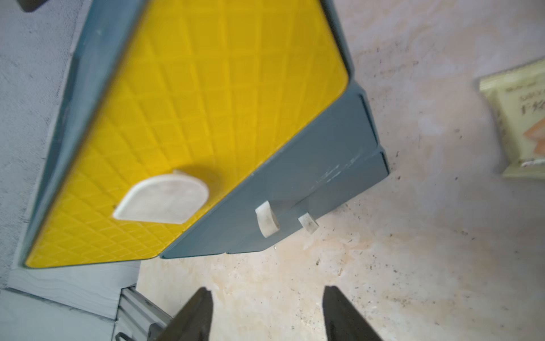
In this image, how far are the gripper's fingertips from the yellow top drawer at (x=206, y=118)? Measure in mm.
80

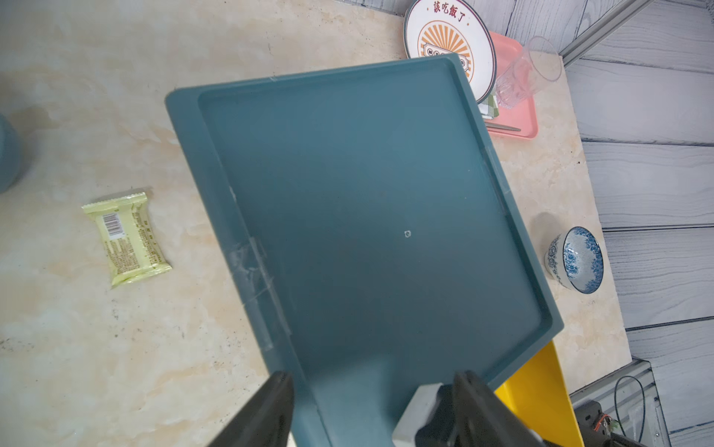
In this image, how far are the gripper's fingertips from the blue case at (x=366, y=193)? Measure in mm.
86

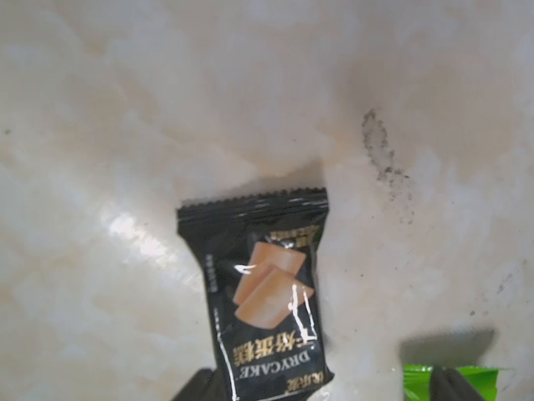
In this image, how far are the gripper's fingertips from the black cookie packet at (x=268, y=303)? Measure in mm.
36

